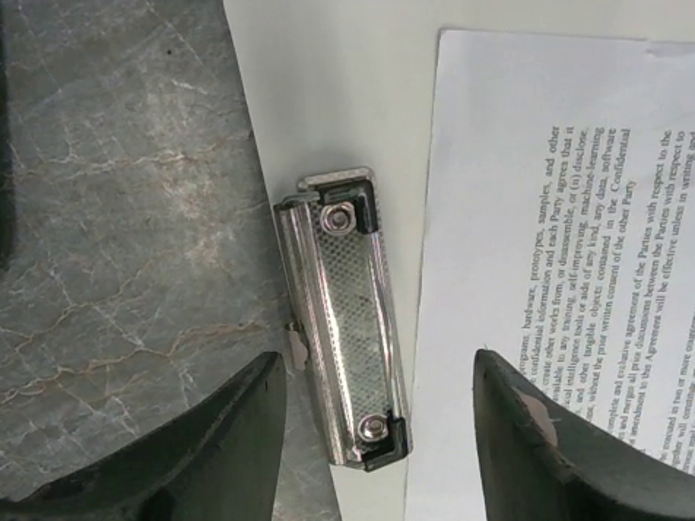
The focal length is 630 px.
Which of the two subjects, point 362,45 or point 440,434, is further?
point 440,434

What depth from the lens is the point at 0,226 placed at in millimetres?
179

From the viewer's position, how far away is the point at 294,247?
187 millimetres

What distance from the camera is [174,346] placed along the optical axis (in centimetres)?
19.8

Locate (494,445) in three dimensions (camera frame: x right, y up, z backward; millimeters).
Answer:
(28, -35, -115)

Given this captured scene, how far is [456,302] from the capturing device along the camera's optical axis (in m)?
0.197

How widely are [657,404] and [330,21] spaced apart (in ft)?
0.549

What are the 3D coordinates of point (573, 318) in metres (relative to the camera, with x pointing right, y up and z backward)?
(0.074, -0.019, -0.201)

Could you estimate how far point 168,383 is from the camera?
0.663ft

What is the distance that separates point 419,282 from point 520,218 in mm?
36

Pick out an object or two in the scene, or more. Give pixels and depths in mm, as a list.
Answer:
- smooth white clipboard (340, 66): 172 mm

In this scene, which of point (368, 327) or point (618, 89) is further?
point (368, 327)

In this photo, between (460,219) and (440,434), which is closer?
(460,219)

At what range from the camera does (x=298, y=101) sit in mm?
175

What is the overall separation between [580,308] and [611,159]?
0.048m

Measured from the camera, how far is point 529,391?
111 mm

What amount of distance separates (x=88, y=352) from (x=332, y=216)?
3.40 inches

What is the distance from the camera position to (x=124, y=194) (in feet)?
0.595
